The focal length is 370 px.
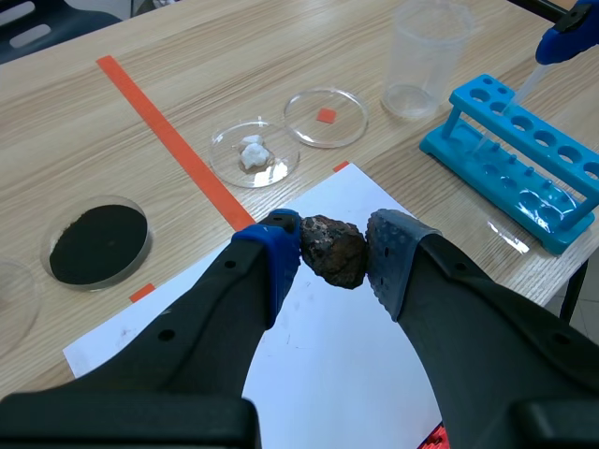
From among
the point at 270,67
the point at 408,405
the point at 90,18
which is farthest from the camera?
the point at 90,18

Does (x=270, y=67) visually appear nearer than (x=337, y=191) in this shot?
No

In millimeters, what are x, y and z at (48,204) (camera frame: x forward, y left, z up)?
(343, 240, 25)

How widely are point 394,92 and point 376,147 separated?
68mm

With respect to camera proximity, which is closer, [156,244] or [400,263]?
[400,263]

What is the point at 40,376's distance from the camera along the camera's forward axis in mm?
263

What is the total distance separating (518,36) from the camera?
1.682 ft

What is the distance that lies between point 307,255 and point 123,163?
303mm

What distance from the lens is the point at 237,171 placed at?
1.207 ft

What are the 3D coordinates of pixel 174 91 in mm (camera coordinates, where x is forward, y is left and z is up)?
(434, 152, 166)

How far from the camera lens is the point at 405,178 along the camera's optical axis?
1.212 ft

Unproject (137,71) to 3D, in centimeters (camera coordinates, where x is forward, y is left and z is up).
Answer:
(45.2, 20.5, 19.8)

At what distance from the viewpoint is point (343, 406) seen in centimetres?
25.7

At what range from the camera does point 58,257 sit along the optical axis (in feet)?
1.022

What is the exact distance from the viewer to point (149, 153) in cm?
38.0

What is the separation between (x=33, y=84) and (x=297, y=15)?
0.354m

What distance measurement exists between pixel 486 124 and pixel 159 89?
35.8 centimetres

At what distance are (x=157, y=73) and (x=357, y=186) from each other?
29.1 centimetres

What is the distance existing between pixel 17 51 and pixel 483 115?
975 mm

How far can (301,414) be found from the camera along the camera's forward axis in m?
0.253

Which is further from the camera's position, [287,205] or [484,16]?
[484,16]

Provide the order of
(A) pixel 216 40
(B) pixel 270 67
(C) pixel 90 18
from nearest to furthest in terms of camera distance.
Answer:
1. (B) pixel 270 67
2. (A) pixel 216 40
3. (C) pixel 90 18

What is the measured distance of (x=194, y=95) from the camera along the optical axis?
429mm
